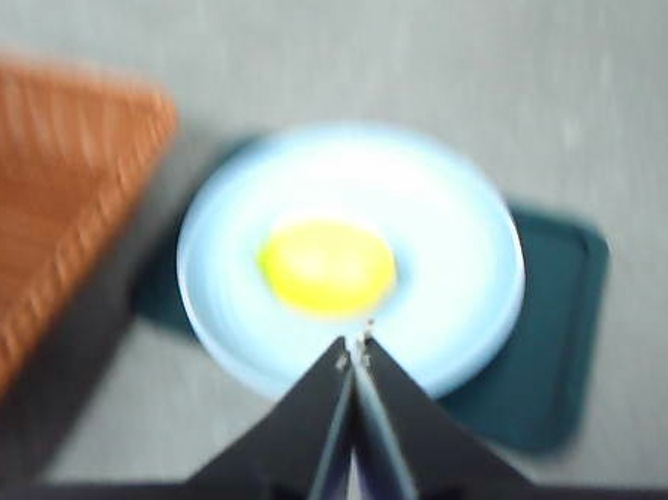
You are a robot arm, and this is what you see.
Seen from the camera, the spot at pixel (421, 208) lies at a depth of 426 mm.
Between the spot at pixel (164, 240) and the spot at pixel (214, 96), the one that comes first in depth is the spot at pixel (164, 240).
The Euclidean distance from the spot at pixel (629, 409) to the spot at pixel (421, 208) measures 164 mm.
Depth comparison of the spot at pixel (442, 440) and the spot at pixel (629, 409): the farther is the spot at pixel (629, 409).
